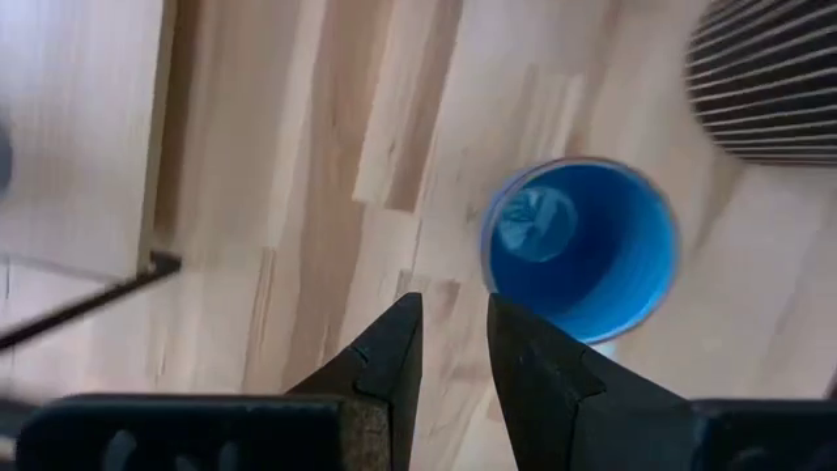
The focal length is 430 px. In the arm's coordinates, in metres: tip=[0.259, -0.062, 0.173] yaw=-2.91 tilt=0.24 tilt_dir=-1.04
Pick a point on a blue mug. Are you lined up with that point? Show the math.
Blue mug: at (582, 249)
Where the gripper would land: (456, 233)
Gap right in the image ≈ 0.082 m
Gap up in the image ≈ -0.008 m
Image right, in the arm's axes = (cos(yaw), sin(yaw)) = (cos(-2.91), sin(-2.91)) = (-0.973, -0.230)
Image up, in the arm's axes = (-sin(yaw), cos(yaw)) = (0.230, -0.973)
Move = gap right × image right + gap up × image up = 0.082 × (-0.973, -0.230) + (-0.008) × (0.230, -0.973) = (-0.082, -0.011) m
Goal = tip + move = (0.259, -0.062) + (-0.082, -0.011) = (0.177, -0.073) m
Distance to move = √((-0.082)² + (-0.011)²) = 0.083 m
Lined up (within 0.02 m)? 0.083 ≥ 0.02, so no
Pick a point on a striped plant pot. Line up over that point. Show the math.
Striped plant pot: at (772, 79)
Where the gripper would land: (456, 233)
Gap right in the image ≈ 0.150 m
Gap up in the image ≈ 0.084 m
Image right, in the arm's axes = (cos(yaw), sin(yaw)) = (cos(-2.91), sin(-2.91)) = (-0.973, -0.230)
Image up, in the arm's axes = (-sin(yaw), cos(yaw)) = (0.230, -0.973)
Move = gap right × image right + gap up × image up = 0.150 × (-0.973, -0.230) + 0.084 × (0.230, -0.973) = (-0.127, -0.116) m
Goal = tip + move = (0.259, -0.062) + (-0.127, -0.116) = (0.132, -0.178) m
Distance to move = √((-0.127)² + (-0.116)²) = 0.172 m
Lined up before moving (within 0.02 m)? 0.172 ≥ 0.02, so no
